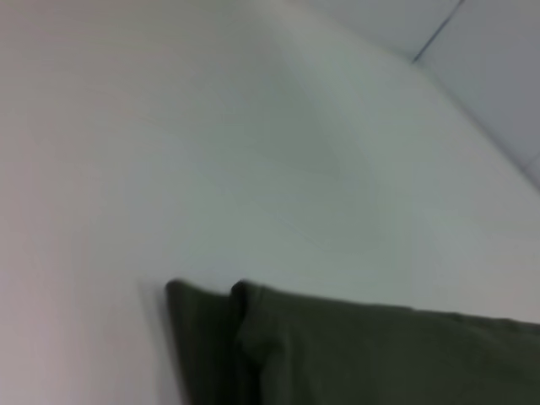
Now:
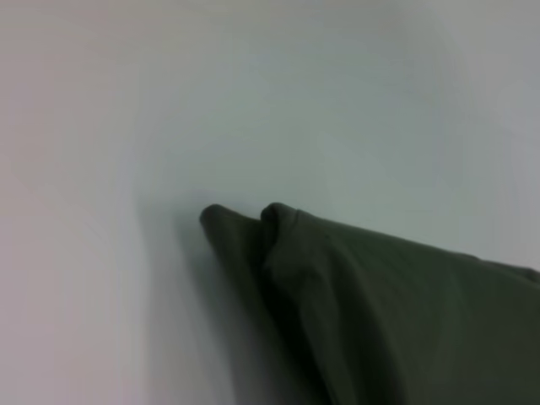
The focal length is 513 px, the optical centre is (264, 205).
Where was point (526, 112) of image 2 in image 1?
[419, 174]
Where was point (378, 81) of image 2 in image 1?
[288, 154]
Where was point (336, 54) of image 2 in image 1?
[248, 133]
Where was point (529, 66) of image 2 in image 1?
[418, 135]
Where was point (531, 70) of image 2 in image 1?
[420, 139]
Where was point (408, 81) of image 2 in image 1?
[314, 153]
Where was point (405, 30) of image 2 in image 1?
[307, 111]
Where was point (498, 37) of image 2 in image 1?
[388, 113]
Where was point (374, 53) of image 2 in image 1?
[282, 131]
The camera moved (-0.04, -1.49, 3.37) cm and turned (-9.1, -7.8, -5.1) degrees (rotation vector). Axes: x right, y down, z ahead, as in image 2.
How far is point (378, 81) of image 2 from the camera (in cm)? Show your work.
Match in image 1: (288, 154)
Lens distortion: small
Corrected for the turn = (288, 154) rotated by (9.1, 7.8, 5.1) degrees = (369, 74)
Shift in x = 369 - 378 = -9 px, too small to triangulate
Depth ≈ 41.9 cm
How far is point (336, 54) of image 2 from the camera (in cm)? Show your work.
Match in image 1: (248, 133)
Lens distortion: small
Corrected for the turn = (248, 133) rotated by (9.1, 7.8, 5.1) degrees = (329, 49)
Shift in x = 329 - 336 = -7 px, too small to triangulate
Depth ≈ 40.8 cm
